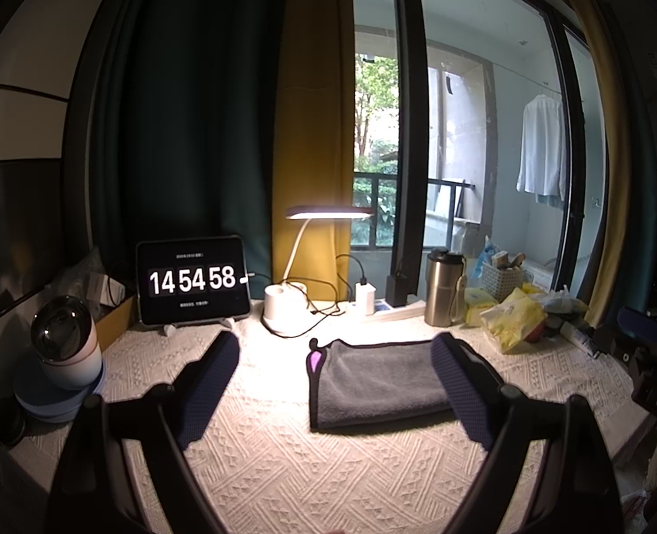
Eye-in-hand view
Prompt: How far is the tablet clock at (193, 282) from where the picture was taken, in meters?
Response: ~0.525 meters

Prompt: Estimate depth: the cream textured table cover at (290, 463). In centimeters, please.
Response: ~24.6 centimeters

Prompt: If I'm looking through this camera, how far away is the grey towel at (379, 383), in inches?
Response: ~14.7 inches

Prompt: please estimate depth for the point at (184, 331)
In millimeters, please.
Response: ~492 millimeters

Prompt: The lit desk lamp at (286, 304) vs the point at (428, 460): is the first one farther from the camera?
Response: yes

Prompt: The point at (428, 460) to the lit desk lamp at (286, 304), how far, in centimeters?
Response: ~40.1 centimeters

